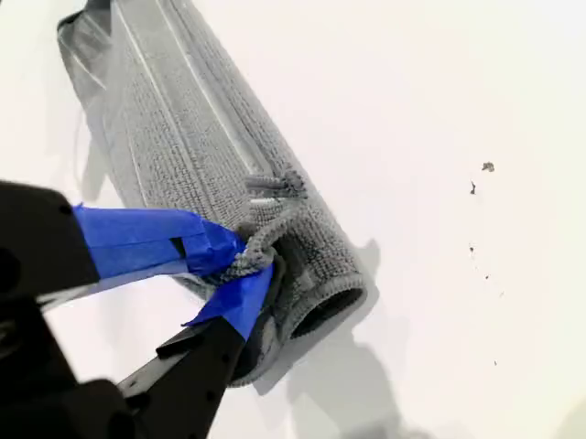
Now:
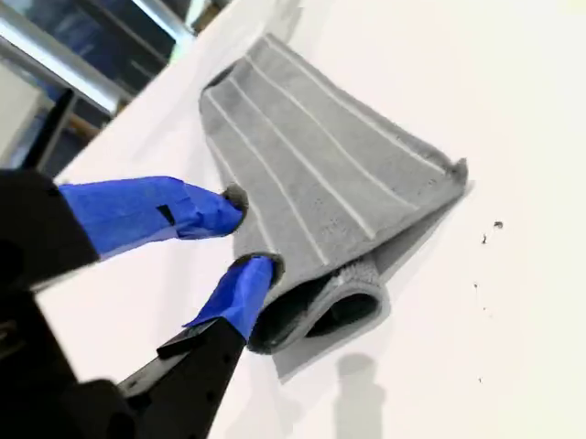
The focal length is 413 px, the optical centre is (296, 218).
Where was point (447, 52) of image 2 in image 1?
out of view
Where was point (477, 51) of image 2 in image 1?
out of view
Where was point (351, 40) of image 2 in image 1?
out of view
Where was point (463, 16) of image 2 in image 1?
out of view
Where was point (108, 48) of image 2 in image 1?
out of view
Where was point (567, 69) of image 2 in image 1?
out of view
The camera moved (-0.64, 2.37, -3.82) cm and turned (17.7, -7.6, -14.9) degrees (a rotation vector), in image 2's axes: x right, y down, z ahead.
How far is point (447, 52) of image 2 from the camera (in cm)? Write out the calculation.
Same point in image 1: out of view, so can't triangulate
Depth: about 24.6 cm
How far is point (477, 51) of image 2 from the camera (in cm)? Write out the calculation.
Same point in image 1: out of view, so can't triangulate
Depth: about 23.1 cm
